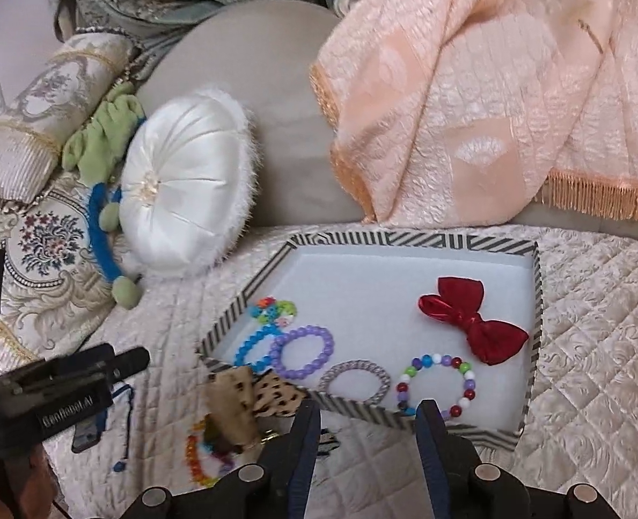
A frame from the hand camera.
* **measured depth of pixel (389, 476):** 20 cm
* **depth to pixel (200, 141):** 53 cm
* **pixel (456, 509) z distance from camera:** 6 cm
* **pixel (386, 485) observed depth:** 19 cm
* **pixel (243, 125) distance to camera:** 56 cm
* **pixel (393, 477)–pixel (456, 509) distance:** 17 cm
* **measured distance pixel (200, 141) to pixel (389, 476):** 56 cm
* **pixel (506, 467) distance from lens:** 17 cm
